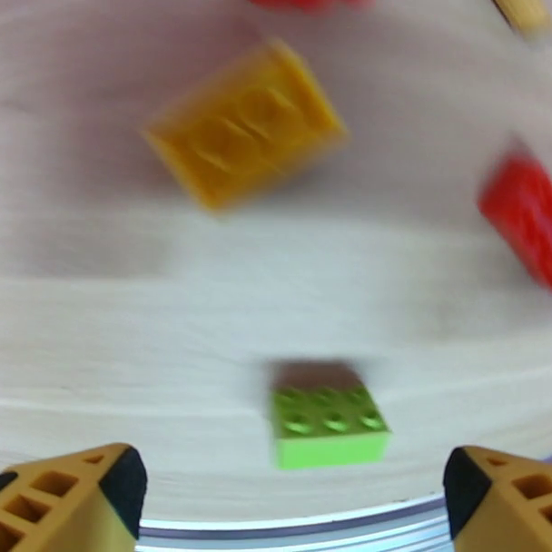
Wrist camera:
[INFO] the lime green lego located at (325, 426) from gripper fingertips (cm): 5.8
[INFO] side offset the yellow lego located at (254, 125) (cm): 1.3 left
[INFO] fingertips to the yellow lego located at (254, 125) along approach axis (cm): 5.4
